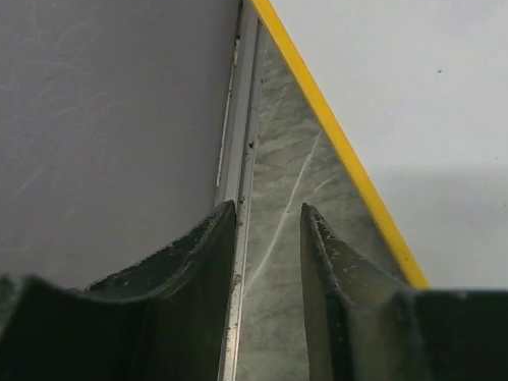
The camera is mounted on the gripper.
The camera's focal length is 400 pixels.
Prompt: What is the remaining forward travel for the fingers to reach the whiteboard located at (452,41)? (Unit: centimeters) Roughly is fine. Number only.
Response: 7

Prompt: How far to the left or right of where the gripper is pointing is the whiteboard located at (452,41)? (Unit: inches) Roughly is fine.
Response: 3 right

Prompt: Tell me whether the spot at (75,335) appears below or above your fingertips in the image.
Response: below

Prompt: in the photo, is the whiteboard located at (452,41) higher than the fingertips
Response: yes

